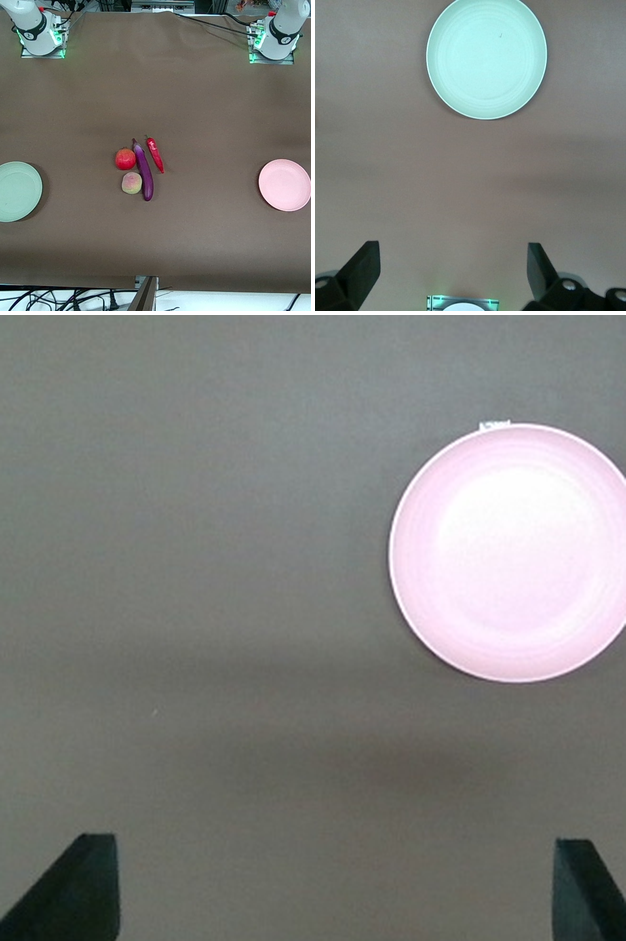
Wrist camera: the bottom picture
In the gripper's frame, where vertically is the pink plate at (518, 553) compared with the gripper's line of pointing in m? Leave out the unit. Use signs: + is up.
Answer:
0.042
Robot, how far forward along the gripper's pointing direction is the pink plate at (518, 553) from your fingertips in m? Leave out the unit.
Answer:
0.422
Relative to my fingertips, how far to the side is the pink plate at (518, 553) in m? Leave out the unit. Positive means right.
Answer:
0.115
